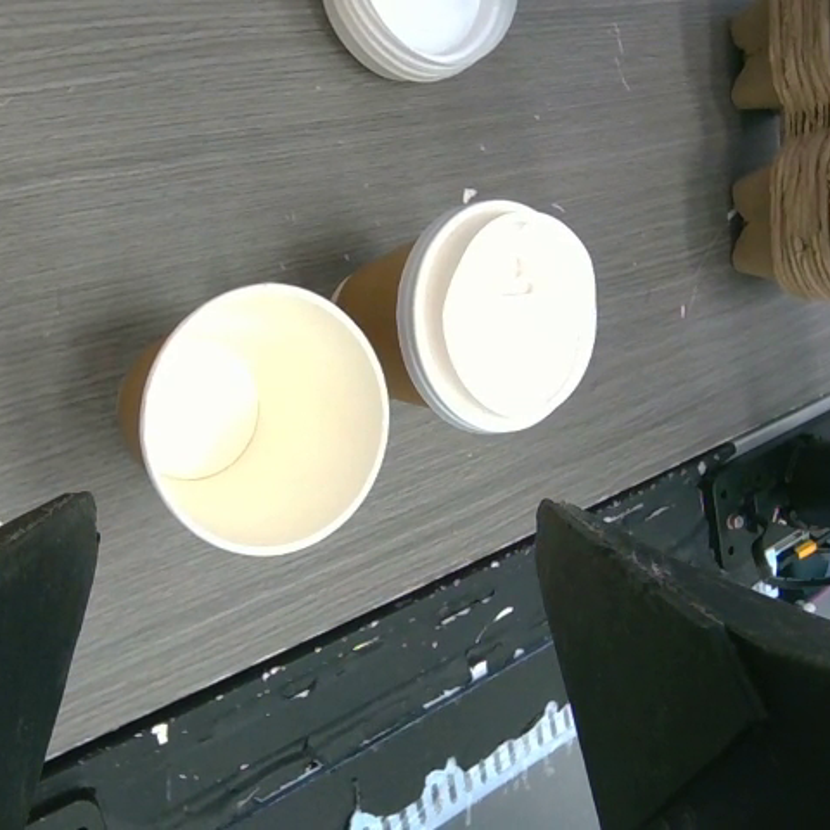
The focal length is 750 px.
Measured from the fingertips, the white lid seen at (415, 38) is 258 mm away.
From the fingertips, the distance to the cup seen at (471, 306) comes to 143 mm.
